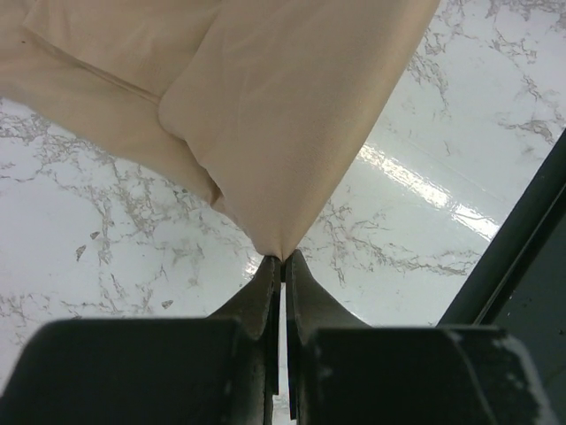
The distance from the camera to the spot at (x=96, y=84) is 0.299m.
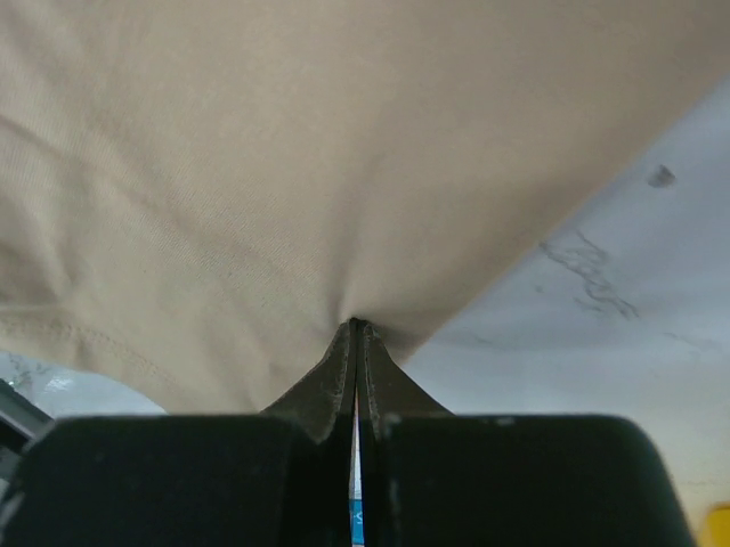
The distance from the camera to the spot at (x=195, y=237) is 0.142m.
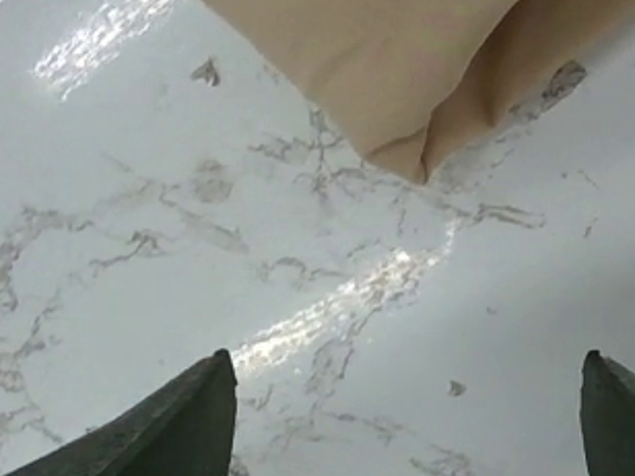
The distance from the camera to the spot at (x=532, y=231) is 0.225m.
